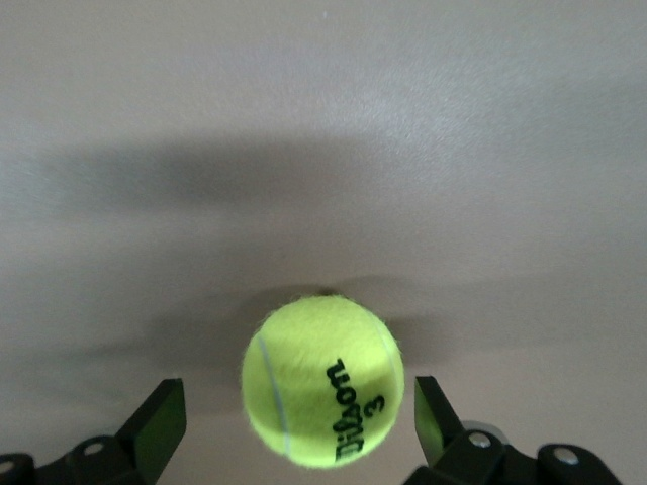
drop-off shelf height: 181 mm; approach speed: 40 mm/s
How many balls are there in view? There is one ball.
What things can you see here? A tennis ball and two gripper fingers
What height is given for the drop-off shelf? 181 mm
What distance separates the yellow tennis ball at pixel (x=324, y=379) from the camera (m)? Answer in JSON. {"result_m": 0.138}
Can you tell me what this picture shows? A bright yellow-green Wilson tennis ball sits on a plain grey surface between the two black fingers of a gripper.
how much do we shift the wrist sideways to center the fingers on the yellow tennis ball at pixel (x=324, y=379)
I need it in m. Answer in JSON. Use signs: + is left. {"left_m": -0.010}
